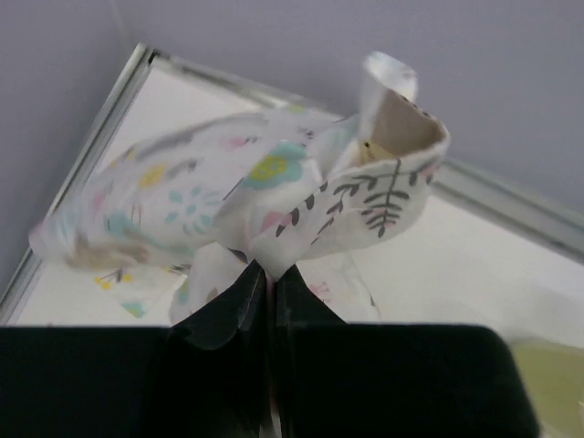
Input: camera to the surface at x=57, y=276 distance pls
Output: 33.8 centimetres
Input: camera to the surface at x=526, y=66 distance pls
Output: 24.4 centimetres
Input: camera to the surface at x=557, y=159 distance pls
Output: 32.7 centimetres
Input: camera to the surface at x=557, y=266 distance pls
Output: 41.5 centimetres
